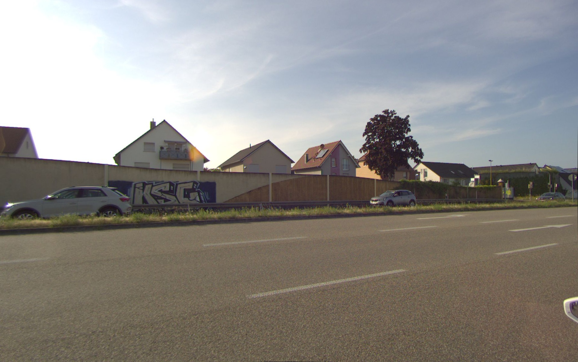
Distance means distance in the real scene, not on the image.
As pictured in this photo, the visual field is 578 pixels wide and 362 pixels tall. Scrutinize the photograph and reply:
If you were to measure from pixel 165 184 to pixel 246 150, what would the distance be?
2843 cm

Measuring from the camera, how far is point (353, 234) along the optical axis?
8.94 meters

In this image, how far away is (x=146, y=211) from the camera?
11740 millimetres

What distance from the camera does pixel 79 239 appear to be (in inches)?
302

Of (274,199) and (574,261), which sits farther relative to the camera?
(274,199)

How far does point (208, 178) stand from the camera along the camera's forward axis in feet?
75.6

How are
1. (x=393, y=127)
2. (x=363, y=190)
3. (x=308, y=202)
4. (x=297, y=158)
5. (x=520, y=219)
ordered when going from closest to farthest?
(x=520, y=219)
(x=308, y=202)
(x=363, y=190)
(x=393, y=127)
(x=297, y=158)

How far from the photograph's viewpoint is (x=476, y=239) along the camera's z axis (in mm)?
8246

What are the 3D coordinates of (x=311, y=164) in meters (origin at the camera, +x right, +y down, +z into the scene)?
(3.66, -3.24, 54.33)

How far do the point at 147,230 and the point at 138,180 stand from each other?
524 inches

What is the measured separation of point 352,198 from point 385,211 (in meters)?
11.9

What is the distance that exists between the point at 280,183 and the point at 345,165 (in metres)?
32.8

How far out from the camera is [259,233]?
8.84 metres

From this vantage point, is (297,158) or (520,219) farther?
(297,158)

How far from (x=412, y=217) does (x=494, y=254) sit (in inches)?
278

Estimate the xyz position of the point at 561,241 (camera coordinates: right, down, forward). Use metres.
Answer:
(7.27, 1.51, 7.96)

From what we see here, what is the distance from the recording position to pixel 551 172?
7388 cm

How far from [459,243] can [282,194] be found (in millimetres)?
19156

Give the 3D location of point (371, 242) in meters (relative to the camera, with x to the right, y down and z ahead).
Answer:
(2.07, 1.45, 7.61)

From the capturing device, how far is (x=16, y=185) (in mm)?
17666

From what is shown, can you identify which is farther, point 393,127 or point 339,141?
point 339,141

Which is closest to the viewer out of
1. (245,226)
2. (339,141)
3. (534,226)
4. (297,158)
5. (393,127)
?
(245,226)

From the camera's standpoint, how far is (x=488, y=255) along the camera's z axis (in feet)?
21.1
